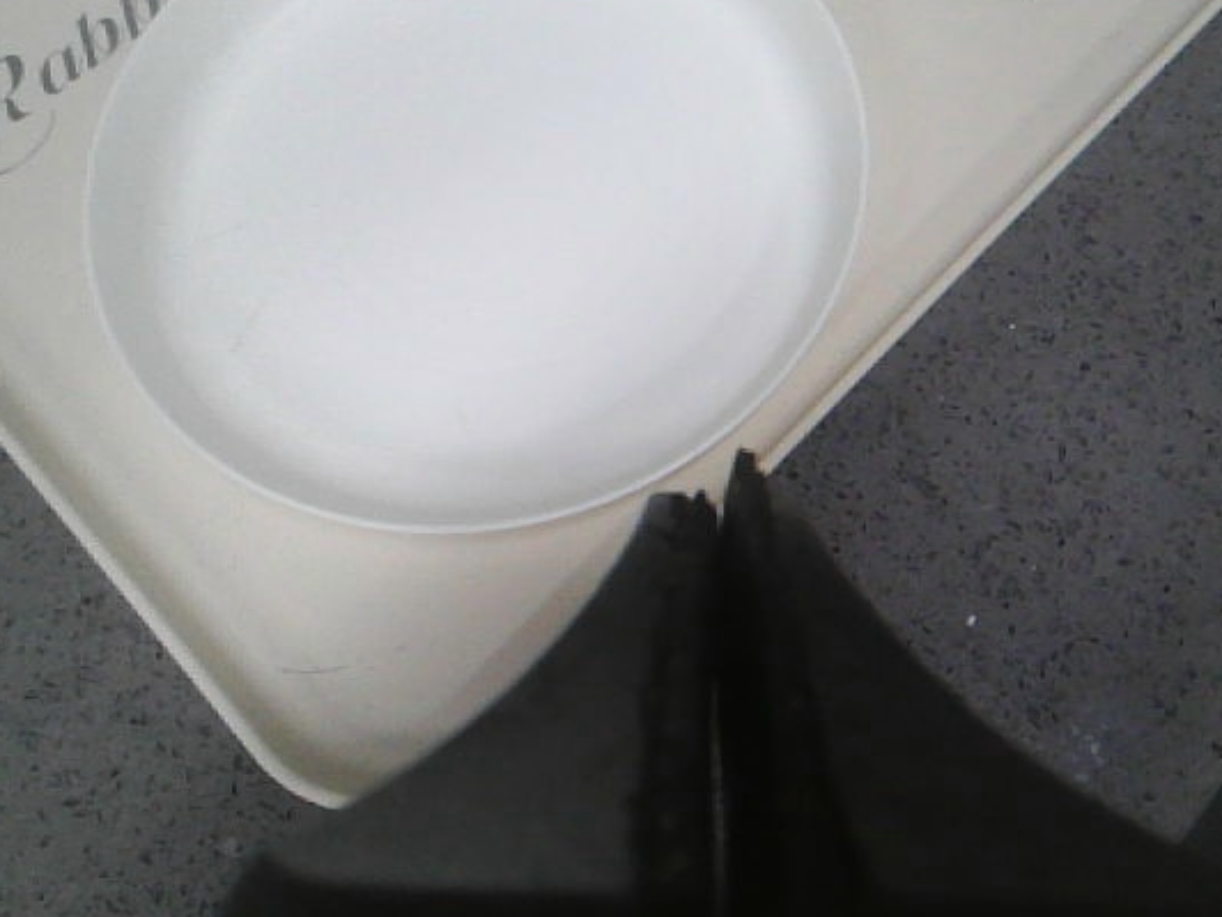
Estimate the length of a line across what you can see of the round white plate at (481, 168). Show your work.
Actual span: about 18.0 cm
Opposite edges: (90, 189), (862, 189)
Apparent span = 862 - 90 = 772 px
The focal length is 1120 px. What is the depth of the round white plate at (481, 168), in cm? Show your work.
Depth = focal length * actual span / apparent span = 1120 * 18.0 / 772 = 26.1 cm
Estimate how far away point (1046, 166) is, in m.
0.285
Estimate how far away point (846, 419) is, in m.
0.262
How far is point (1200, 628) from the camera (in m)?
0.243
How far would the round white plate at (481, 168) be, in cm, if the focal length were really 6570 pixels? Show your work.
Depth = focal length * actual span / apparent span = 6570 * 18.0 / 772 = 153.2 cm
